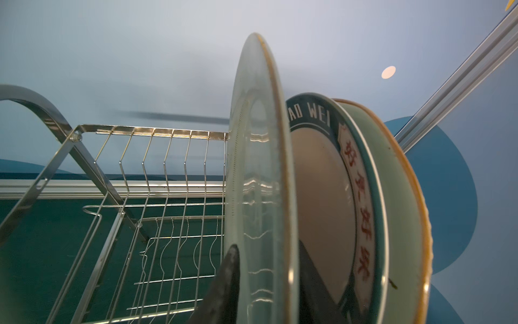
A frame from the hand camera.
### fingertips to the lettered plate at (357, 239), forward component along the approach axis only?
Roughly 9 millimeters.

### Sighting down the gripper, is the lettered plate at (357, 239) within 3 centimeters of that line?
No.

